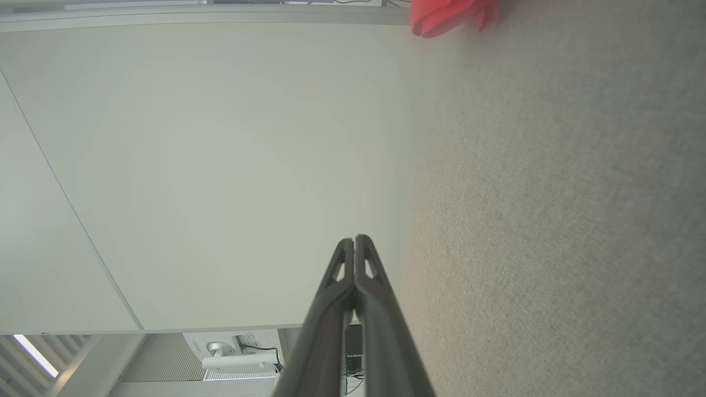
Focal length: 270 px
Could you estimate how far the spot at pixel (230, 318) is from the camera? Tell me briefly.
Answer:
It's roughly 912 millimetres from the lens.
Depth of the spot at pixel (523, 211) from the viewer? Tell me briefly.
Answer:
Around 166 millimetres.
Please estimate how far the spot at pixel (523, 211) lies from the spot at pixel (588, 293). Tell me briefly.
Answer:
Best guess: 57 millimetres.
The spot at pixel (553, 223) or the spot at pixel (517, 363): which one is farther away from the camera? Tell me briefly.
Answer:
The spot at pixel (517, 363), by depth.
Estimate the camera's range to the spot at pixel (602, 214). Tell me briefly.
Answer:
Its depth is about 119 millimetres.
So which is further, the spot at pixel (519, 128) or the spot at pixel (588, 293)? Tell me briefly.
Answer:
Probably the spot at pixel (519, 128).
